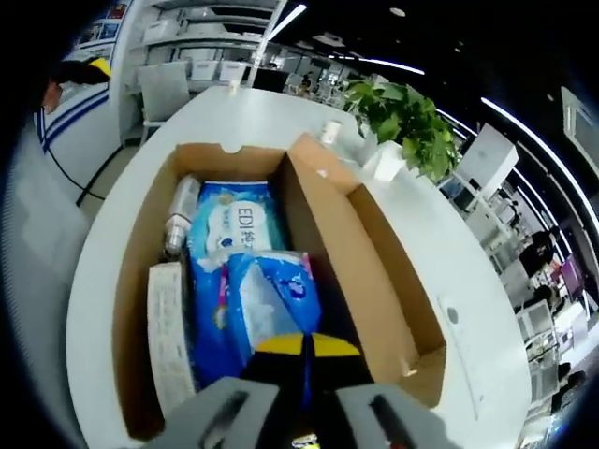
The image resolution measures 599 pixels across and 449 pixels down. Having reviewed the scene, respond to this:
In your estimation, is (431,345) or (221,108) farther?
(221,108)

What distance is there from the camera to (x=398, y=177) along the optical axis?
2.137ft

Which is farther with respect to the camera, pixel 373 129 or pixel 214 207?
pixel 373 129

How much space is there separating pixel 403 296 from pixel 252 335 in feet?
0.699

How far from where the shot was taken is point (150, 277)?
0.357ft

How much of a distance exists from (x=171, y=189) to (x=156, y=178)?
0.167 feet

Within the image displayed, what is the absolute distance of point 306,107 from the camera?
1006 millimetres

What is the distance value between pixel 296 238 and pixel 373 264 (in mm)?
111

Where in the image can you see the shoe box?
(374,253)

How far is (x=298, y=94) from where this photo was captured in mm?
4288

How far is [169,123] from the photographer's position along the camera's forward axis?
39.6 cm

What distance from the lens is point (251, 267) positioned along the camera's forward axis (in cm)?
13.3

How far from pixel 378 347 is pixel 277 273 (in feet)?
0.312

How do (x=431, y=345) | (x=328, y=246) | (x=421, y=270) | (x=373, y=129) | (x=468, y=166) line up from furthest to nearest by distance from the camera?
(x=468, y=166) → (x=373, y=129) → (x=421, y=270) → (x=431, y=345) → (x=328, y=246)

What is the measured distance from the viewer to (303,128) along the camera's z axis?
2.099ft

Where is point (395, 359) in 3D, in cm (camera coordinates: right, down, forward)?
(7.6, 10.4, 13.7)

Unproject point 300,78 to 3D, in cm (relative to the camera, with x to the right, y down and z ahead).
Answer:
(-18.4, -433.5, 391.1)

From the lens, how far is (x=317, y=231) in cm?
17.0
